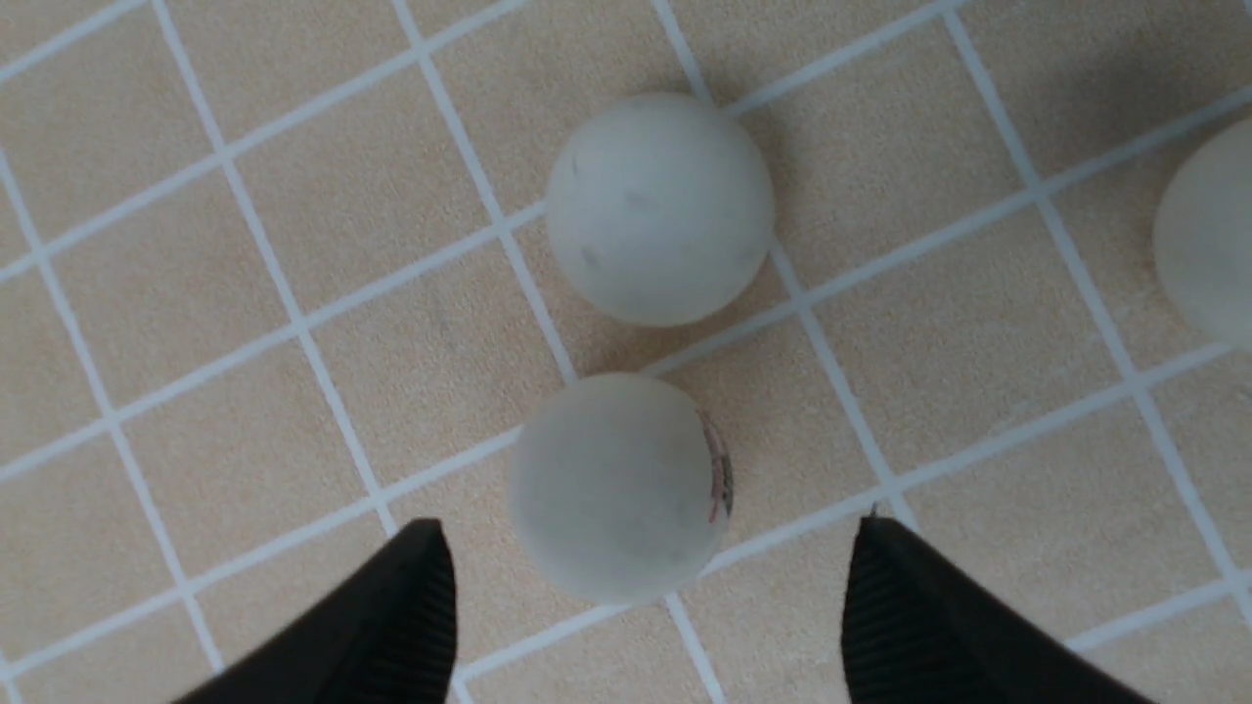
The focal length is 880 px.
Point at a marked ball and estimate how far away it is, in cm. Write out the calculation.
Position in the image: (623, 488)
Edge pixels: (567, 387), (674, 593)
Span in pixels = √((674 - 567)² + (593 - 387)²) = 232 px
Physical span ≈ 3.8 cm
Depth = focal length · physical span / span in pixels = 880 · 3.8 / 232 = 14.4 cm
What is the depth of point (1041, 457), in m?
0.165
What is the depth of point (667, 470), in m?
0.139
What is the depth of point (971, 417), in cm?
16.6
